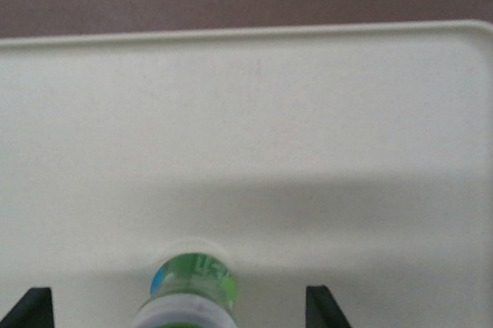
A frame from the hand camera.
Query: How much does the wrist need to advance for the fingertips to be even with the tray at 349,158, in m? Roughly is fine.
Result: 0.10 m.
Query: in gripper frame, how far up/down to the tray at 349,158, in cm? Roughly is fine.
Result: 3 cm up.
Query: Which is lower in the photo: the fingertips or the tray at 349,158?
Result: The fingertips.
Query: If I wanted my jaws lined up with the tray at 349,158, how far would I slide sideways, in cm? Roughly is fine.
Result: 9 cm to the right.
